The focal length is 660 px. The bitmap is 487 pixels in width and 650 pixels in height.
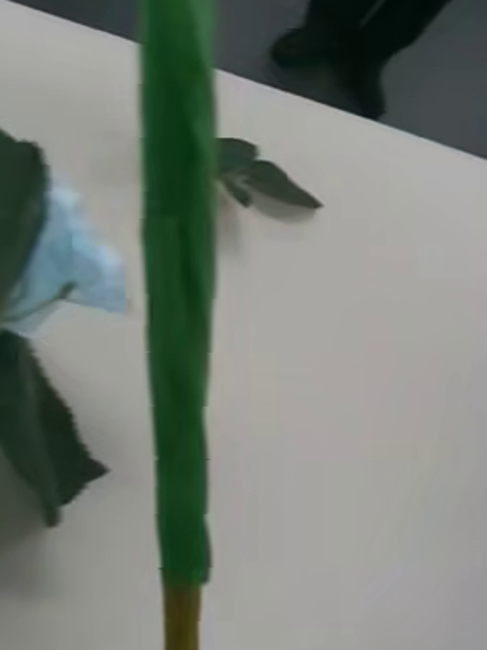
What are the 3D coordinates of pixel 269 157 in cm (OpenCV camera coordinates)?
(2.0, -13.2, 52.6)

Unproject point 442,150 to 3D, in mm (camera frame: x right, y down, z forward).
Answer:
(198, -174, 679)

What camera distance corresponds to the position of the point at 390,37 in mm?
2107

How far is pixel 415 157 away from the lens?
644mm

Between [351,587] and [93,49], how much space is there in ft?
1.323

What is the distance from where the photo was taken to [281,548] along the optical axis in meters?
0.357

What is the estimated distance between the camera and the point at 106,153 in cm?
43.5

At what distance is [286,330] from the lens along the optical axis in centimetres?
44.1

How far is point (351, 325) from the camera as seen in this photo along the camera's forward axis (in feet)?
1.568

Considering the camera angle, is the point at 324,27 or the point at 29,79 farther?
the point at 324,27

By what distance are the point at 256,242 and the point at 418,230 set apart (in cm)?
18.6

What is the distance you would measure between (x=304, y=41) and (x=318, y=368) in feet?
6.177

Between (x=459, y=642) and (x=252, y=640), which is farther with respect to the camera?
(x=459, y=642)

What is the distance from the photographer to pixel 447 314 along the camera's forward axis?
21.46 inches

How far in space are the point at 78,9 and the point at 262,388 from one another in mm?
1613

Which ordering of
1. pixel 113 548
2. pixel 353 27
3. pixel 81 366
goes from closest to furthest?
1. pixel 113 548
2. pixel 81 366
3. pixel 353 27

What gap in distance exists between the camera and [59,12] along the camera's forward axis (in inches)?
65.21

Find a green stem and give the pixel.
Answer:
[178, 235]
